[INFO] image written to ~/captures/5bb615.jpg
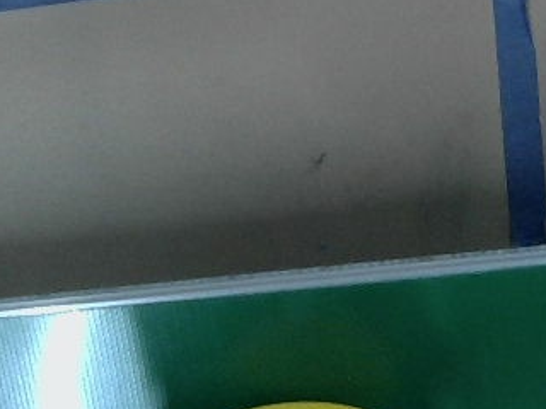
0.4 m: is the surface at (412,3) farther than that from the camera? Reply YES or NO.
NO
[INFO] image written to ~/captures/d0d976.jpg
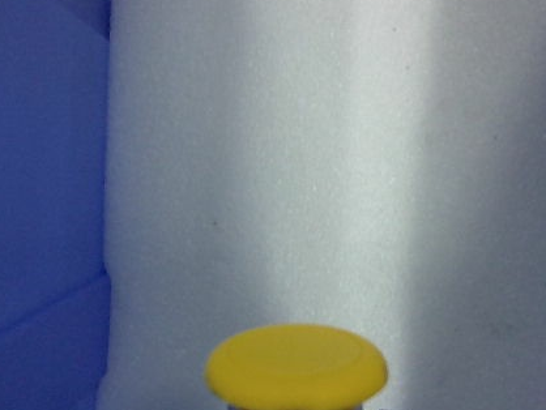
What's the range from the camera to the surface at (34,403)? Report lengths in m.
0.141 m
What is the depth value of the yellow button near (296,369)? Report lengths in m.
0.139 m
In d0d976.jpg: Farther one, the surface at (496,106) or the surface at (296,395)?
The surface at (496,106)
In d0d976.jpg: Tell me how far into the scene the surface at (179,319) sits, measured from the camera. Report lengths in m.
0.190 m
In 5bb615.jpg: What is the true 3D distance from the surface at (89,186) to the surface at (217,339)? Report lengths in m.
0.092 m
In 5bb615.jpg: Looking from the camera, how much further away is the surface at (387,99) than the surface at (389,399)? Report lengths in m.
0.069 m
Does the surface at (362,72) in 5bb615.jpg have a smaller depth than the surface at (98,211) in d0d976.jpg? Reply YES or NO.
NO
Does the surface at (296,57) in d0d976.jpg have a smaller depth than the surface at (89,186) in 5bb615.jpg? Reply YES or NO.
YES
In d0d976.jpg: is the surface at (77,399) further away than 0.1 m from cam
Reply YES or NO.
YES
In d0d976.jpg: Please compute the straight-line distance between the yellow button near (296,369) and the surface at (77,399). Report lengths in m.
0.069 m
